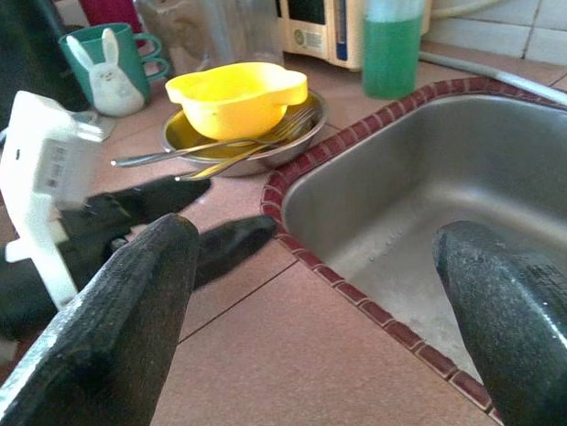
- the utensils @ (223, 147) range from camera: 329 millimetres
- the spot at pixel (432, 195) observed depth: 466 millimetres
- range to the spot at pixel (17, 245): 166 millimetres
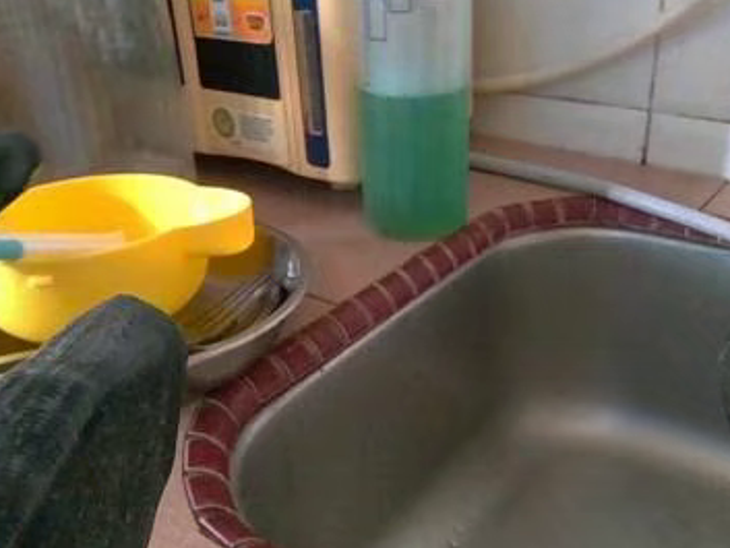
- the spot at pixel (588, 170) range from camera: 530 millimetres
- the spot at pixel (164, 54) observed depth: 436 millimetres
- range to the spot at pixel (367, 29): 409 millimetres
